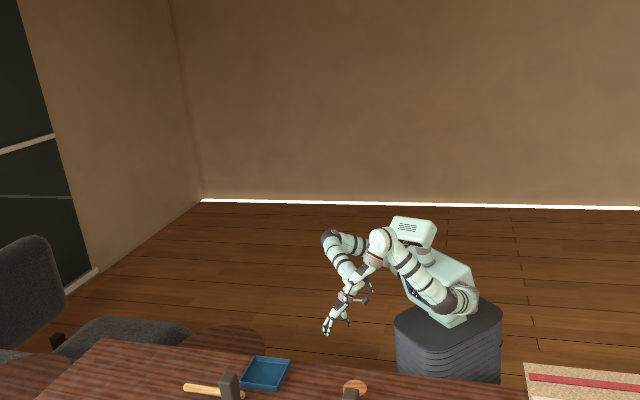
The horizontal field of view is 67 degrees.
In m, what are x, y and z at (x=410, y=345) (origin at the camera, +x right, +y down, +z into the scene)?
(0.390, 0.627, 2.078)

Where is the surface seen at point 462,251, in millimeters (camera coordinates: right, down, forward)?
(1304, 471, 4413)

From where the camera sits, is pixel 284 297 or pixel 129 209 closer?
pixel 284 297

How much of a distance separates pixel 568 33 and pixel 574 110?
75.2cm

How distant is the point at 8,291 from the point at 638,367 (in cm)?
380.6

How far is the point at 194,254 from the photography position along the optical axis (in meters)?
4.843

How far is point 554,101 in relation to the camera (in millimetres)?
4865

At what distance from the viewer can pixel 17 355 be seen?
242.9 cm

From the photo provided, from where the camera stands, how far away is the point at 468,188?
213.40 inches

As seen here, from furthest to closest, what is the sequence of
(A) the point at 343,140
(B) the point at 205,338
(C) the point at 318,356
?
(A) the point at 343,140 > (C) the point at 318,356 > (B) the point at 205,338

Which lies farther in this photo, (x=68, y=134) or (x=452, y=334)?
(x=68, y=134)

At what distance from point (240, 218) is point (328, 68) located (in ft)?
6.528

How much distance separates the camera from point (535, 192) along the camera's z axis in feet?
17.179

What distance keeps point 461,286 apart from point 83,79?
3.980 m

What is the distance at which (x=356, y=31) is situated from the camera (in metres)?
5.144

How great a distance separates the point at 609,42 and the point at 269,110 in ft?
11.690

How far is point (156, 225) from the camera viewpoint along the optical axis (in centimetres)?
545.5

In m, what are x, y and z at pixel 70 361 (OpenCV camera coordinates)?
(-1.216, 0.787, 2.352)

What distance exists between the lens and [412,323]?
2149 millimetres

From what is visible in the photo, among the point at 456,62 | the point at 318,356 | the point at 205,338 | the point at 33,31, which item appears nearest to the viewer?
the point at 205,338

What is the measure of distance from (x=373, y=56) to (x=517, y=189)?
2136mm

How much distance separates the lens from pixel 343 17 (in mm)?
5129
